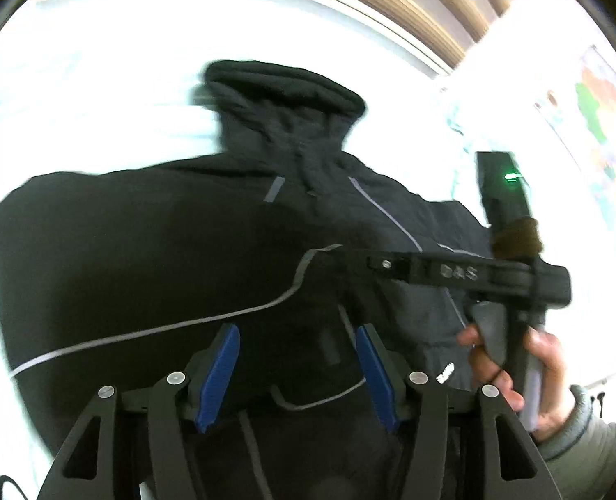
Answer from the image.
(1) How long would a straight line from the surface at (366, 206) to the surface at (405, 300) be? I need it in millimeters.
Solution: 140 millimeters
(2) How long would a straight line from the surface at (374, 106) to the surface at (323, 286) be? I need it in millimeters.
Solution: 542 millimeters
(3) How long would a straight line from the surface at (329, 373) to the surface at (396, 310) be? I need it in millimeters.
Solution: 121 millimeters
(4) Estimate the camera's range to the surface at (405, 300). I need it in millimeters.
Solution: 297 millimeters
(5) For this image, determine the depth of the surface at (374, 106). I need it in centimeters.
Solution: 56.5 centimeters
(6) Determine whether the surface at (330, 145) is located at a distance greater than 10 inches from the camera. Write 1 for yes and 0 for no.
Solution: 1
